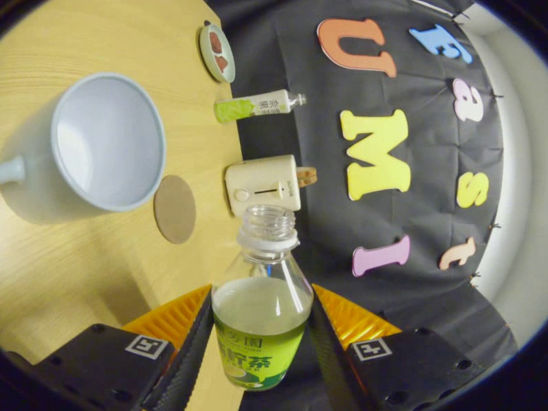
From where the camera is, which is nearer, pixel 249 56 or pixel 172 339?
pixel 172 339

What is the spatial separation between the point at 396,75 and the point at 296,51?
38.0 cm

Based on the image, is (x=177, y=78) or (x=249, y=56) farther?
(x=249, y=56)

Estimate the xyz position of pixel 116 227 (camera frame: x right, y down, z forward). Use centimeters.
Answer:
(-13.5, 2.2, 15.5)

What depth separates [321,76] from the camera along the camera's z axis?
58.9 cm

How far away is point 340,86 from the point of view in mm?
602

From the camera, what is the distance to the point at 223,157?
1.538 ft

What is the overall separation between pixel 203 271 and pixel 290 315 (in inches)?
8.72

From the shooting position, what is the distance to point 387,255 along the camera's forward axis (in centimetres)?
79.2

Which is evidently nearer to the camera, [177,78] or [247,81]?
[177,78]

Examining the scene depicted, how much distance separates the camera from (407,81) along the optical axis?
0.580m

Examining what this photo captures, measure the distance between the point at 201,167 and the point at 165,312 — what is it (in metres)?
0.300

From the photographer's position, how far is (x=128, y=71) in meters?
0.166

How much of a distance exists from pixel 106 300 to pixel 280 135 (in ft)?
2.150

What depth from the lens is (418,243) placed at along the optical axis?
0.790 m

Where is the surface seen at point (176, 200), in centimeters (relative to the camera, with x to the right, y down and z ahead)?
(-12.3, -0.7, 26.2)

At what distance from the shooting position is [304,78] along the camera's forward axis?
0.593 meters
